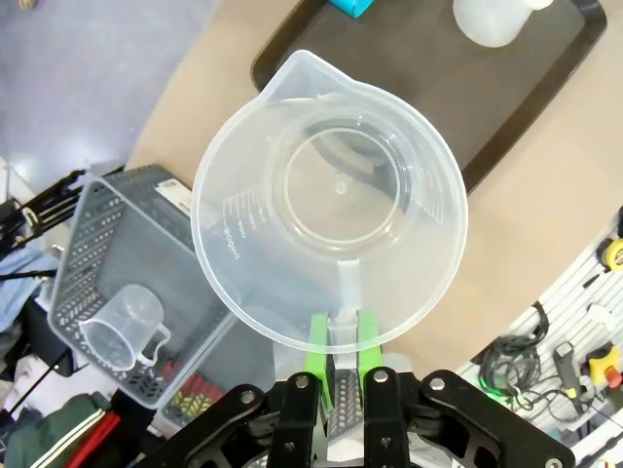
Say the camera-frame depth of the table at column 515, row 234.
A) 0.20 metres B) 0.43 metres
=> B) 0.43 metres
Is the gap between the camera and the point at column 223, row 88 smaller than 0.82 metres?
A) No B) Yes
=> B) Yes
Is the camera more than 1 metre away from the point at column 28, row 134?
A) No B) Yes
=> B) Yes
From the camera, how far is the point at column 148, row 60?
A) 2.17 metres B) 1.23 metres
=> B) 1.23 metres
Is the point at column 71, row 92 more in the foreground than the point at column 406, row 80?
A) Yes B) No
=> B) No
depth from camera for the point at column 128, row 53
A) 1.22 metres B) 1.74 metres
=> A) 1.22 metres
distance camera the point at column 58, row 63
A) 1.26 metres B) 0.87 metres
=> A) 1.26 metres
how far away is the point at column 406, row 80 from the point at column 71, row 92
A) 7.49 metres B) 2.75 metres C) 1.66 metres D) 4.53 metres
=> C) 1.66 metres
